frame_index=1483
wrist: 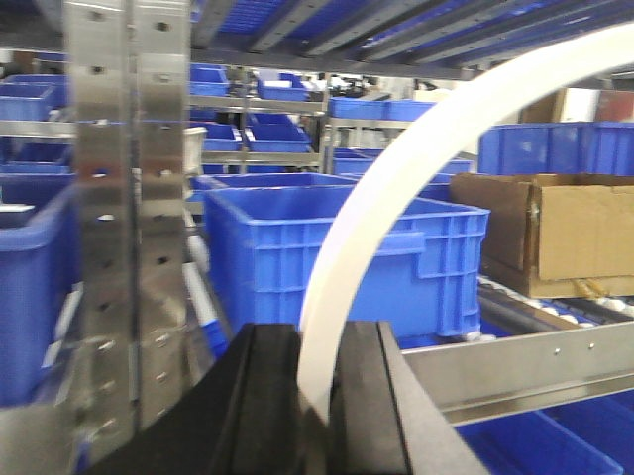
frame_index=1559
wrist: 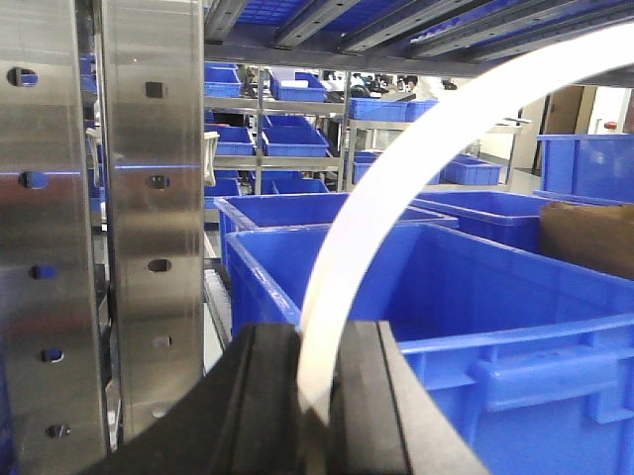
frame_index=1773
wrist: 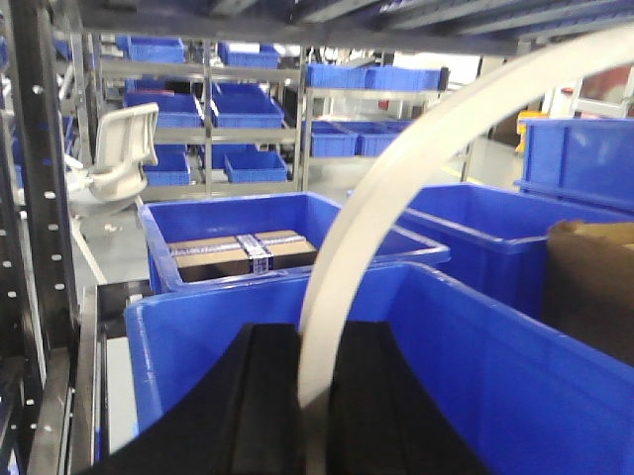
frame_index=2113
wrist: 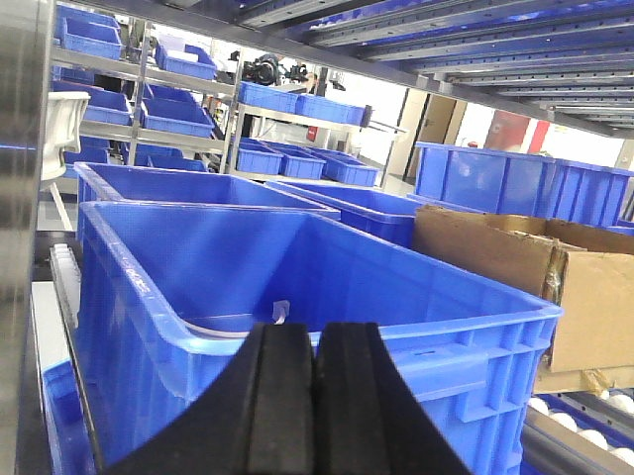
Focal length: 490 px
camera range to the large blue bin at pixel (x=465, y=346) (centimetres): 33
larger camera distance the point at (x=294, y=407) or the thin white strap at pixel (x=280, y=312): thin white strap at pixel (x=280, y=312)
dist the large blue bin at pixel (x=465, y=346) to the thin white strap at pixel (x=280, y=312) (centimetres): 42
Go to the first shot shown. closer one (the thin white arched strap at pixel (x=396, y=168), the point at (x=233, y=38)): thin white arched strap at pixel (x=396, y=168)
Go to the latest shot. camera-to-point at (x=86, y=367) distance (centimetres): 49
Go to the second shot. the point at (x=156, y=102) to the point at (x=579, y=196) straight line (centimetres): 130
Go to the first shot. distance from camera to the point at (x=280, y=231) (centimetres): 53
